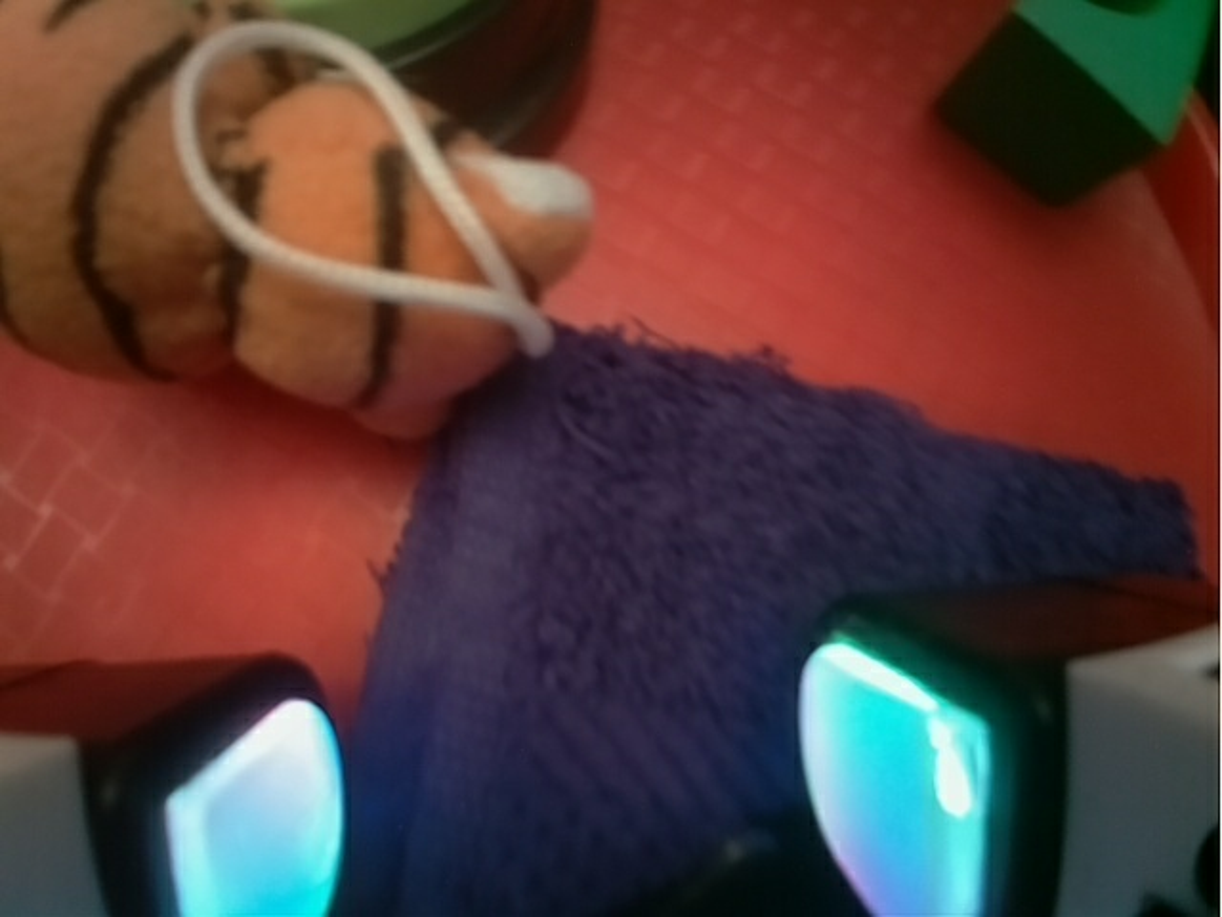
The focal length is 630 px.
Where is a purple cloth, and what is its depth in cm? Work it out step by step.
Pixel: (726, 554)
Opposite edges: (553, 353), (797, 766)
Span in pixels = √((797 − 553)² + (766 − 353)²) = 480 px
True span ≈ 5.4 cm
Depth = focal length × true span ÷ span in pixels = 630 × 5.4 ÷ 480 = 7.1 cm
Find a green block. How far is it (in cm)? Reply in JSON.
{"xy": [1098, 79], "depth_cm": 8.0}
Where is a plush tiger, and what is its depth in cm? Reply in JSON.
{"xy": [316, 201], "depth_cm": 4.7}
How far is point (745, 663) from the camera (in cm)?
6.9
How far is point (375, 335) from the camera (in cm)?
5.2
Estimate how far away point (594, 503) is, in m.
0.071
